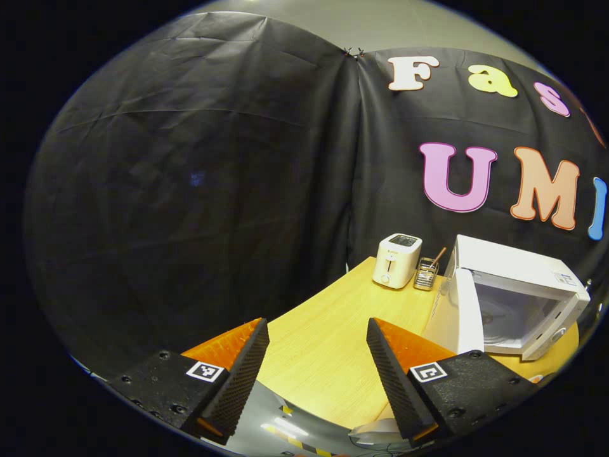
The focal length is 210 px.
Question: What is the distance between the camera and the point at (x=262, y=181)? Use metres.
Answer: 0.580

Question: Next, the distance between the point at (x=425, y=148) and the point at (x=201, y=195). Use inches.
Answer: 32.7

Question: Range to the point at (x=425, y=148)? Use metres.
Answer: 0.662

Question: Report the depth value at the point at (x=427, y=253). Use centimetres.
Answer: 72.8

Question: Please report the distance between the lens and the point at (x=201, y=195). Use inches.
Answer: 18.2

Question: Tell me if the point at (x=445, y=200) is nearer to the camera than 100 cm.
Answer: Yep

